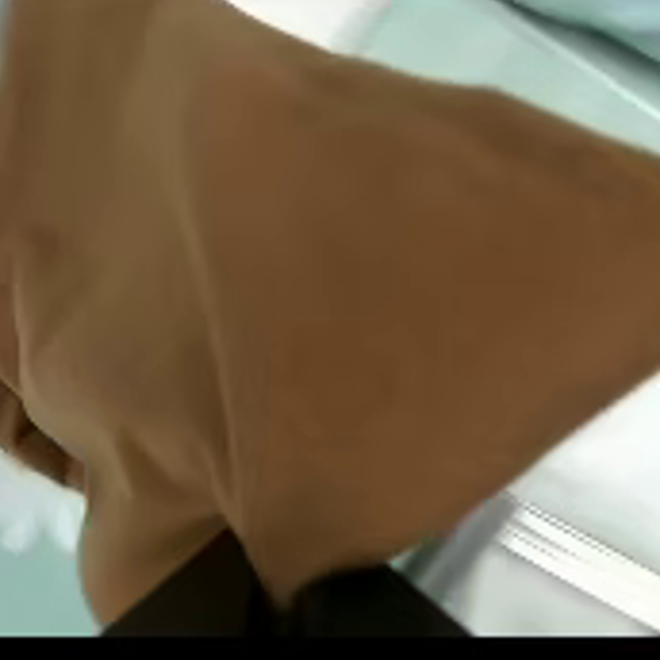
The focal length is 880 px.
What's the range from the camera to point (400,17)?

0.405 meters

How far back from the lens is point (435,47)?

0.406 meters

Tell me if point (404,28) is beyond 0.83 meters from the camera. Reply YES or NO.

NO

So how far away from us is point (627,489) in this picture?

0.430 meters

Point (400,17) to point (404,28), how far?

0.005 meters

